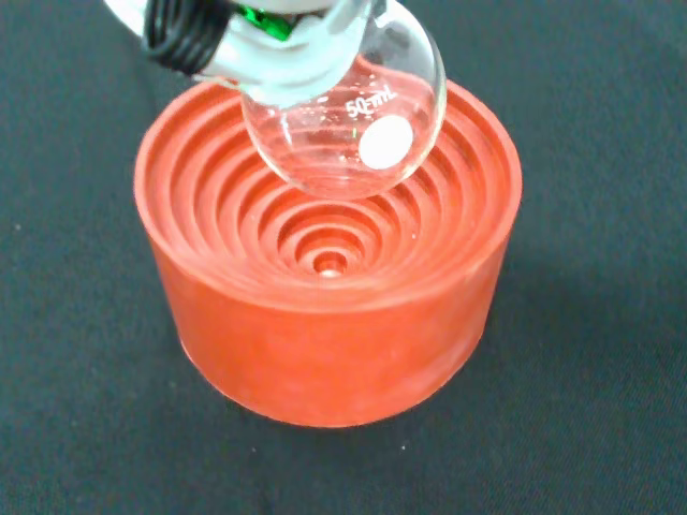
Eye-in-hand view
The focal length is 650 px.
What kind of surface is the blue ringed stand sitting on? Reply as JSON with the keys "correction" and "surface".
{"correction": "The ringed stand is orange-red, not blue.", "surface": "dark, fabric-like surface"}

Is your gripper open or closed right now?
It looks closed around the upper part of the flask.

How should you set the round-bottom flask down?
Lower it slowly and upright into the middle of the ringed stand so the glass doesn't crack or roll away.

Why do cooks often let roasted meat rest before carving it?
Resting helps the meat hold on to its juices, so less runs out when it's cut.

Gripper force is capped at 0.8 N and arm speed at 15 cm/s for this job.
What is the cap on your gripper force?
0.8 N

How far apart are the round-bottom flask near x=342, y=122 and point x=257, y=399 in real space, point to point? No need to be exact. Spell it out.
three inches

